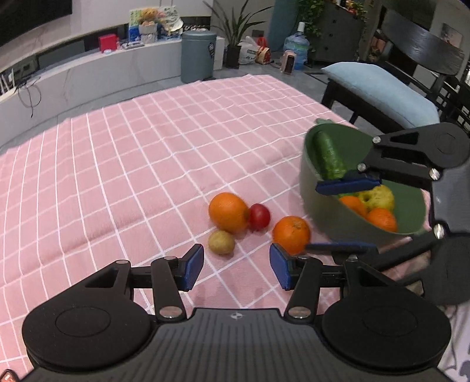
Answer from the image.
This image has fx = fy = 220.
Prompt: Any idea which is longer in real life, the orange at pixel 229,212 or the yellow-green fruit at pixel 221,241?
(A) the orange
(B) the yellow-green fruit
Response: A

Prompt: To get the orange at pixel 229,212 over to the green bowl at pixel 330,215, would it have to go right or left in the image?
(A) right
(B) left
Response: A

Prompt: If the green bowl at pixel 330,215 were picked up and set down at the yellow-green fruit at pixel 221,241, which way would it have moved across the image: left or right?
(A) left
(B) right
Response: A

